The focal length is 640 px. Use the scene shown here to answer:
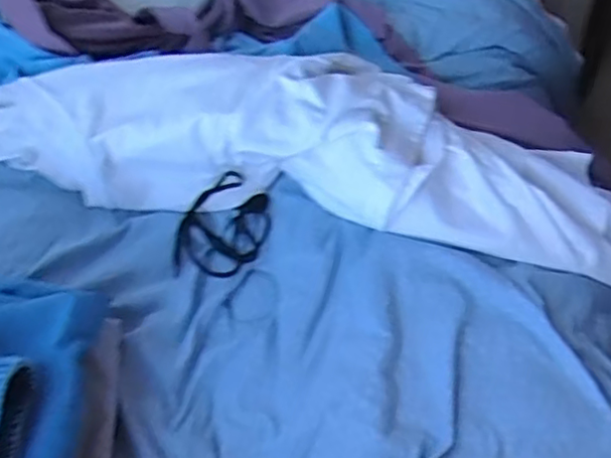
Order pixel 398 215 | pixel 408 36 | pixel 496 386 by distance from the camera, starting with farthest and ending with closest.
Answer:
pixel 408 36 → pixel 398 215 → pixel 496 386

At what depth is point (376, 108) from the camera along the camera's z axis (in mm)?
559

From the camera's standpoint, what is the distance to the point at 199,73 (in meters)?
0.586

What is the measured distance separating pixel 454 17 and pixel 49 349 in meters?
0.543

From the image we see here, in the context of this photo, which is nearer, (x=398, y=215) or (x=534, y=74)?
(x=398, y=215)

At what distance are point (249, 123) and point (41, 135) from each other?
19.8 centimetres

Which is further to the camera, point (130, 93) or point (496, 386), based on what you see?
point (130, 93)

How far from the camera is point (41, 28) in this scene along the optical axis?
594 mm

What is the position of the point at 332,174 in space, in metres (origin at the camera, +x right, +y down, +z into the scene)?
(0.023, -0.047, 0.554)

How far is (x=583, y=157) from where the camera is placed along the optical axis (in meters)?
0.596

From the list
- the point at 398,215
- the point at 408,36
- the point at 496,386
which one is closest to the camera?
the point at 496,386

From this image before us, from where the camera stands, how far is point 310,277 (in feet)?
1.821

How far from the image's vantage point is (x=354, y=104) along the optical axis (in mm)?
551

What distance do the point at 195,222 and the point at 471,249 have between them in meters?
0.257

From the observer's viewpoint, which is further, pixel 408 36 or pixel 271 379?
pixel 408 36

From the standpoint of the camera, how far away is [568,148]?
0.603 metres

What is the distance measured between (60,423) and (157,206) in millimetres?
237

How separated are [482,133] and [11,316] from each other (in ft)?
1.415

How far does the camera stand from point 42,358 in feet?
1.493

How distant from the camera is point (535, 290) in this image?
0.527 meters

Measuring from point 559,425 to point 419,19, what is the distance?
0.453 m

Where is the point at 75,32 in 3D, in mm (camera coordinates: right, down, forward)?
(-217, -185, 609)

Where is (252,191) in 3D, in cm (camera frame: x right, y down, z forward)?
(-5.1, -3.7, 62.7)
